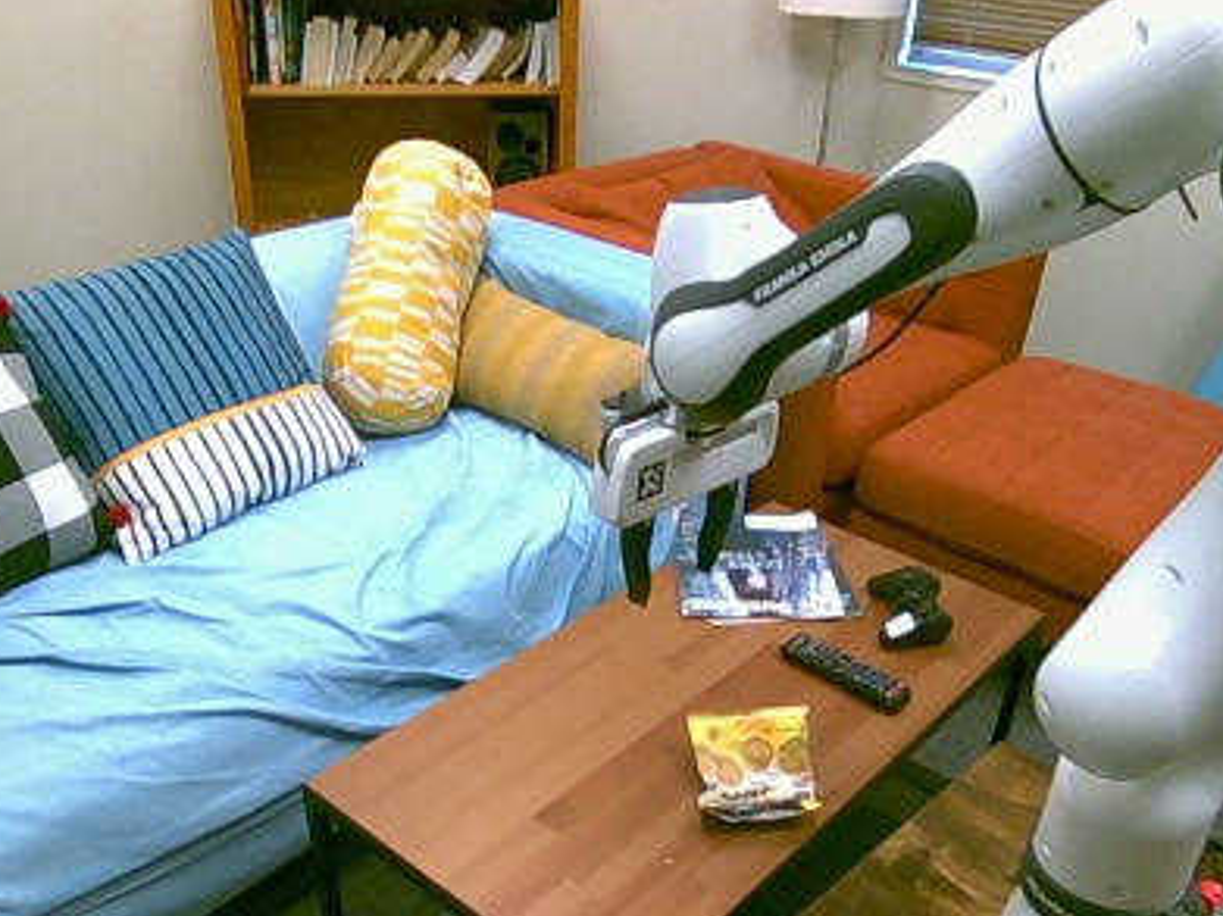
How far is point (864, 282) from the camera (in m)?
0.762
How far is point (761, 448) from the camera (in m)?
1.104
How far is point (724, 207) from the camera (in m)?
0.911
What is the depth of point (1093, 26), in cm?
66.9
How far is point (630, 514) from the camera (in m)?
1.018
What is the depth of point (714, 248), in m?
0.922
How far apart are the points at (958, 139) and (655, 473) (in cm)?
36.5
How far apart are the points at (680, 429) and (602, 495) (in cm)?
8.4
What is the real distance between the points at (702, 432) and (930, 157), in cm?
32.9
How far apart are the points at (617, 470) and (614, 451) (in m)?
0.015
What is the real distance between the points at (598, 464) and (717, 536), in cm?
17.7
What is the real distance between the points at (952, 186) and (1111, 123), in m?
0.087
